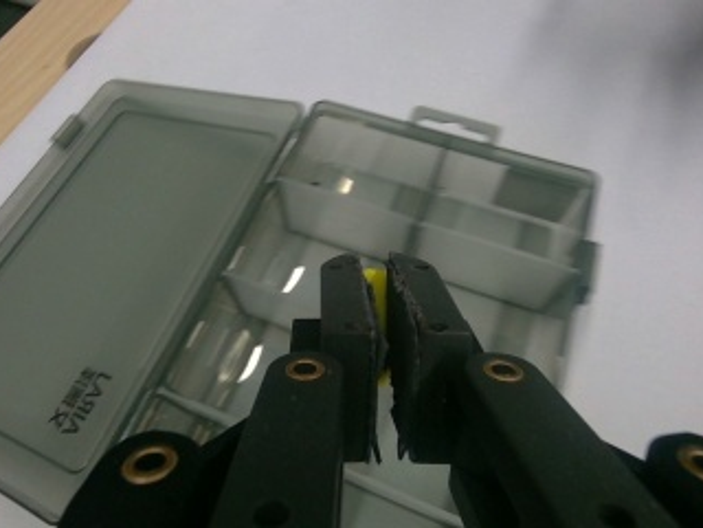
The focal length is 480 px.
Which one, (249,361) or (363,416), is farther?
(249,361)

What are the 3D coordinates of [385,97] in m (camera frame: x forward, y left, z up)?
(0.285, -0.020, 0.099)

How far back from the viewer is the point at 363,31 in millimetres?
311

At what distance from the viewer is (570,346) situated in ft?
0.705

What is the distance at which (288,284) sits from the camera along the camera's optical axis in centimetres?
22.7

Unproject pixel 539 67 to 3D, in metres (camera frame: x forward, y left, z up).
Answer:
(0.294, -0.114, 0.120)

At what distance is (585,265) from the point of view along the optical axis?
7.63 inches

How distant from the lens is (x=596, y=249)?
0.197 meters

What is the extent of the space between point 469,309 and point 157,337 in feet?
0.466

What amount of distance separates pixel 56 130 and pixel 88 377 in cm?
16.3

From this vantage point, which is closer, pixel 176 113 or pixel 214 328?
pixel 214 328

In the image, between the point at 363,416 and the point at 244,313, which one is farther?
the point at 244,313

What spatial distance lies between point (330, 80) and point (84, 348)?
0.665ft

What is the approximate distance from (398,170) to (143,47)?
19.8 cm

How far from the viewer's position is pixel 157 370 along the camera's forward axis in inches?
6.75

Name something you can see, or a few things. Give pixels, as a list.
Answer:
- compartment box (438, 221)

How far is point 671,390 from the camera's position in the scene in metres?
0.206

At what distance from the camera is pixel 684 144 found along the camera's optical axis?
26.6cm
